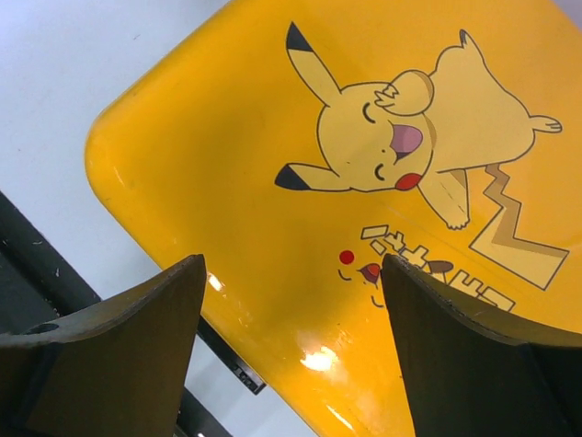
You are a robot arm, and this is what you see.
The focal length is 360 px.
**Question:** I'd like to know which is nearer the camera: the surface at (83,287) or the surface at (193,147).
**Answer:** the surface at (193,147)

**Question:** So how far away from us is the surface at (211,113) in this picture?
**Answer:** 24.1 centimeters

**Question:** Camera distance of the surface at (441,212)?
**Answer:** 24.2 centimeters

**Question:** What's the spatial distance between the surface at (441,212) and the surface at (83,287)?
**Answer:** 39.3 centimeters

